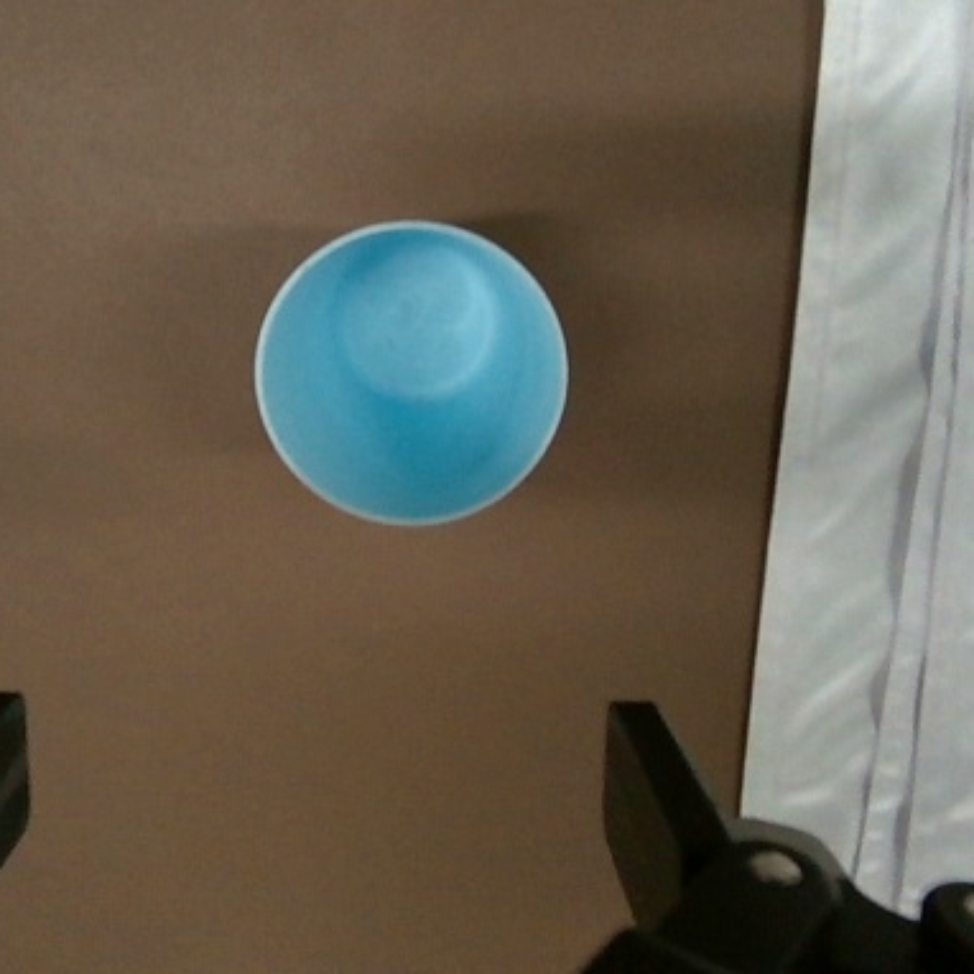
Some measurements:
how much distance between gripper fingers and the cloth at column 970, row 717
Around 28.3 cm.

What three-part shift, in the hand's frame, reaches the cup?
Right by 1.9 cm / up by 5.1 cm / forward by 16.6 cm.

